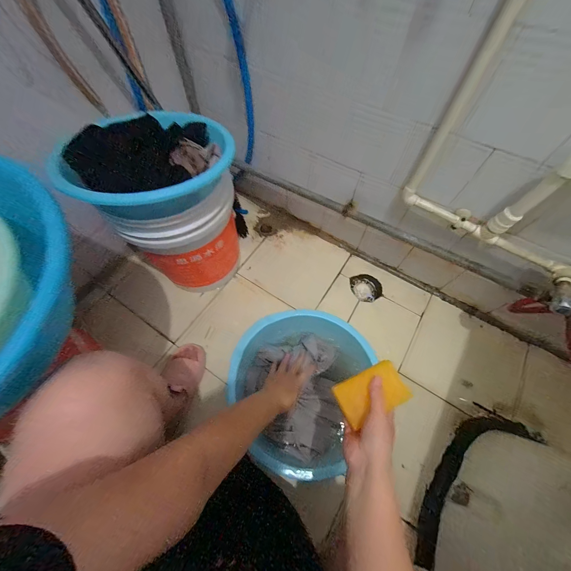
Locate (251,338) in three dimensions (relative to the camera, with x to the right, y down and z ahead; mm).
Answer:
(-83, 128, 593)

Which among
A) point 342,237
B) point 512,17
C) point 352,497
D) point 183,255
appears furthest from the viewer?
point 342,237

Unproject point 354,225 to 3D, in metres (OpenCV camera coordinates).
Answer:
(0.228, -0.197, 0.811)

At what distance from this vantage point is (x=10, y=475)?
0.254 meters

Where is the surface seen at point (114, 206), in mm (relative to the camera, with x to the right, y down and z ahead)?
(-286, -133, 409)

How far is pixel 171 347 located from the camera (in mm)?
740

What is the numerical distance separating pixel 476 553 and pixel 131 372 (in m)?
0.717

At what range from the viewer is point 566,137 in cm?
39.9

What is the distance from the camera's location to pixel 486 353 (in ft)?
2.450

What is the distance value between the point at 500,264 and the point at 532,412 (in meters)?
0.398

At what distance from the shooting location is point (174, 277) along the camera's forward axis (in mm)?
700

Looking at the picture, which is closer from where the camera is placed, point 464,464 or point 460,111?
point 460,111

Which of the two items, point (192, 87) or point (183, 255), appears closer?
point (183, 255)

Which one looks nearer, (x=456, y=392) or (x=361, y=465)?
(x=361, y=465)

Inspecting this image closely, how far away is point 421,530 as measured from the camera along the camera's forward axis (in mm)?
551

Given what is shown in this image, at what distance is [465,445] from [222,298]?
793mm

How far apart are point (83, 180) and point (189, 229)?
0.774 ft

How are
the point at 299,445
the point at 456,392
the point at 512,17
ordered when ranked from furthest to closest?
1. the point at 456,392
2. the point at 299,445
3. the point at 512,17

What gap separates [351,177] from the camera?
705 millimetres

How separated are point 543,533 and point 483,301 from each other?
54.1 cm

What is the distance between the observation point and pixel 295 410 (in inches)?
23.09

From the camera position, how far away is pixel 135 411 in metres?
0.350

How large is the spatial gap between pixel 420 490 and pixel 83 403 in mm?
724
